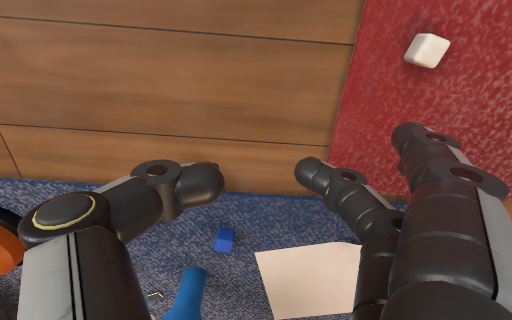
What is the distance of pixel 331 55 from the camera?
0.618ft

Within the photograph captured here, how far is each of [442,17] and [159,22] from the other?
213 mm

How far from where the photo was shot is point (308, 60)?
190mm

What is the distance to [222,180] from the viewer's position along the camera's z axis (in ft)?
0.438

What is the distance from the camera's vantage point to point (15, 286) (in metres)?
0.330

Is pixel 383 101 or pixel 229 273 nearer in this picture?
pixel 383 101

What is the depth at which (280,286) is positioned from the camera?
1.067 ft

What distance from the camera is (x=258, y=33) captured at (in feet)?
0.595

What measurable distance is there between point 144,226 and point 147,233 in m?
0.195

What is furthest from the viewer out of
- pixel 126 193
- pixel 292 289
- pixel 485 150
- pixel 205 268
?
pixel 292 289

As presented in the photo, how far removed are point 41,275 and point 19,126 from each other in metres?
0.233

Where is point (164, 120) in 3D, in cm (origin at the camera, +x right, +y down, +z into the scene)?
(-8.6, -3.7, 21.6)

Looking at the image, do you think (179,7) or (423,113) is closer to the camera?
(179,7)

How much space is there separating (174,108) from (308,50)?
126mm

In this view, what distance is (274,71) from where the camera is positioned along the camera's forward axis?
7.66 inches

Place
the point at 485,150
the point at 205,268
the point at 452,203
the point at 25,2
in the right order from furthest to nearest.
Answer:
the point at 205,268
the point at 485,150
the point at 25,2
the point at 452,203

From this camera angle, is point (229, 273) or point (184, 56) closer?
point (184, 56)

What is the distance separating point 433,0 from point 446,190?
170 mm

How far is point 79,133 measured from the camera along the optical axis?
0.223 metres

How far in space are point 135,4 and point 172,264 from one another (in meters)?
0.287

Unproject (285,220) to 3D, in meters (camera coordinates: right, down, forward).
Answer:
(0.034, 0.070, 0.266)

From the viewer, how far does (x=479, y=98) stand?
0.199 m

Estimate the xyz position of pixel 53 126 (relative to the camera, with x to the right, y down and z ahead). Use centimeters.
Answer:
(-19.3, -3.2, 22.0)
